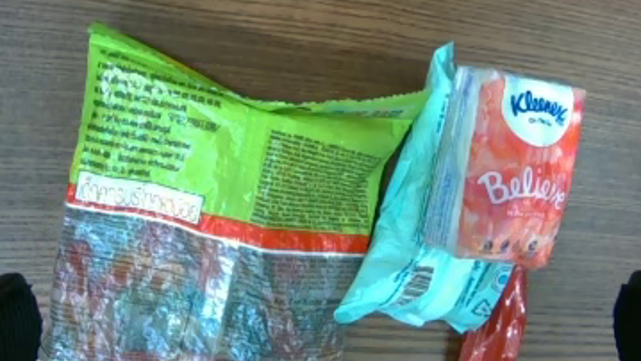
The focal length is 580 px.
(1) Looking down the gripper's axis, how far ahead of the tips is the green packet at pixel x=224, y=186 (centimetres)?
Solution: 12.1 cm
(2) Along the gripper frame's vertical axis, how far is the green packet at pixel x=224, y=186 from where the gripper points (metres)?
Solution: 0.060 m down
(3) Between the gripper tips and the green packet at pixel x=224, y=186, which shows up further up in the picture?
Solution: the green packet at pixel x=224, y=186
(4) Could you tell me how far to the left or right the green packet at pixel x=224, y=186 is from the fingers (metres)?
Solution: 0.042 m to the left
